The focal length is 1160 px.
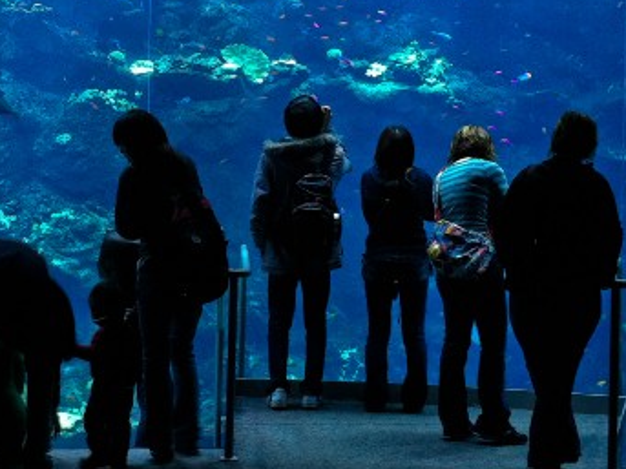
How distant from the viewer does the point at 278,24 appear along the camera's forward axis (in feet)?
88.1

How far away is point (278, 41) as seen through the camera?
87.2 ft

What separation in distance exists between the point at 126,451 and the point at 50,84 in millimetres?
21051

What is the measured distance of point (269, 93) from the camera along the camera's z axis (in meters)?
24.6

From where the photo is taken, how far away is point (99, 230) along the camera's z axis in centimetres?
2406

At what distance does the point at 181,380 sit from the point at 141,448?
83 centimetres

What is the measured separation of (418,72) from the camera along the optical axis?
86.6 feet

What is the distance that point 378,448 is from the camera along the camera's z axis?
646cm

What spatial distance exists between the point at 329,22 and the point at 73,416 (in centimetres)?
1191

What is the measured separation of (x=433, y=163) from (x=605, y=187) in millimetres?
23583

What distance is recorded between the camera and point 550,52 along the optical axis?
30.1m

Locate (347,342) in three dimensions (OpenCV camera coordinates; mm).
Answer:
(797, 2521, 27314)

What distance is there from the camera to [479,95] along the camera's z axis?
27608 mm

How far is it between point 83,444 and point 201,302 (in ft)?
54.8

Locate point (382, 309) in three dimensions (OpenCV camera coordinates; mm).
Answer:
(433, 470, 7349)

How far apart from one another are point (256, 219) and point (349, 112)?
66.1 feet

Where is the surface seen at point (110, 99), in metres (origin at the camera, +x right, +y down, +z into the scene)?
(-4.26, -2.84, 24.04)

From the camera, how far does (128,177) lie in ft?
18.0
